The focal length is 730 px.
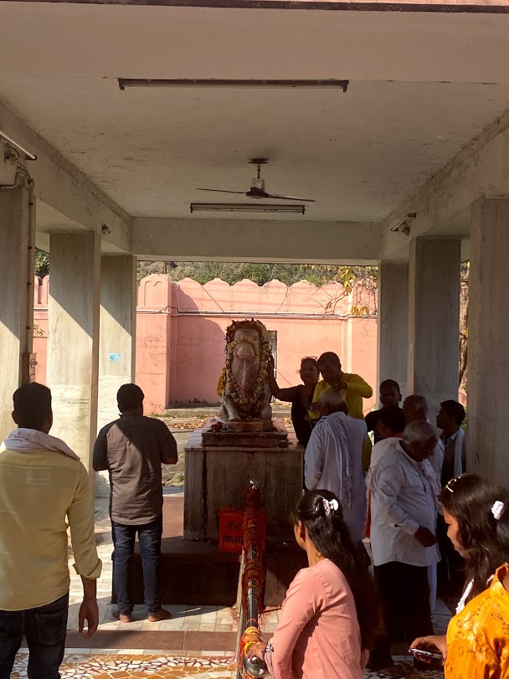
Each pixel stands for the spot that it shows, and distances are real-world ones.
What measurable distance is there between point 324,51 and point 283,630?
2653mm

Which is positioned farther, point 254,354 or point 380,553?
point 254,354

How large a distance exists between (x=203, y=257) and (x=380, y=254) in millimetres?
2611

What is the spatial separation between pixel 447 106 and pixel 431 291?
122 inches

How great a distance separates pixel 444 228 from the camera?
768 centimetres

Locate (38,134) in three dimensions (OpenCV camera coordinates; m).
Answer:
(-1.87, -1.77, 6.32)

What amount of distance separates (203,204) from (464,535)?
23.6 ft

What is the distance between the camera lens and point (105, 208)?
9062mm

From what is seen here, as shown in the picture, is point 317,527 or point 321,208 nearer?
point 317,527

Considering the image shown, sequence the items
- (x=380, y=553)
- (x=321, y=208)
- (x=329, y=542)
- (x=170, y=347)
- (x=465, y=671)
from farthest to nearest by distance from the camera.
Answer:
(x=170, y=347) → (x=321, y=208) → (x=380, y=553) → (x=329, y=542) → (x=465, y=671)

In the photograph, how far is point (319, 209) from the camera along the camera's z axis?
9.72 m

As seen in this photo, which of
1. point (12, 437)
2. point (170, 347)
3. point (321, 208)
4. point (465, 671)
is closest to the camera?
point (465, 671)

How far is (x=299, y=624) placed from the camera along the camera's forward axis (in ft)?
8.32

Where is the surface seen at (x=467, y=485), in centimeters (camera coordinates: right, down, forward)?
(73, 50, 251)

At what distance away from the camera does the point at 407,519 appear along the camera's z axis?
15.4ft

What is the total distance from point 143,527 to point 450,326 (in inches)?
174

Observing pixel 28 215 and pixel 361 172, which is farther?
pixel 361 172

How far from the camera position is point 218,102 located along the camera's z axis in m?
5.38

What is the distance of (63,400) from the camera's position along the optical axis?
820 centimetres

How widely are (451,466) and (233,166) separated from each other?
3.64 metres

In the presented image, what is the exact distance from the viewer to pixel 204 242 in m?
10.6

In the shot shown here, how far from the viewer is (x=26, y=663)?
4863 mm

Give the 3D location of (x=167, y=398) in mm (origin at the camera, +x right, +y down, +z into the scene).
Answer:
(-2533, 1713, 21422)
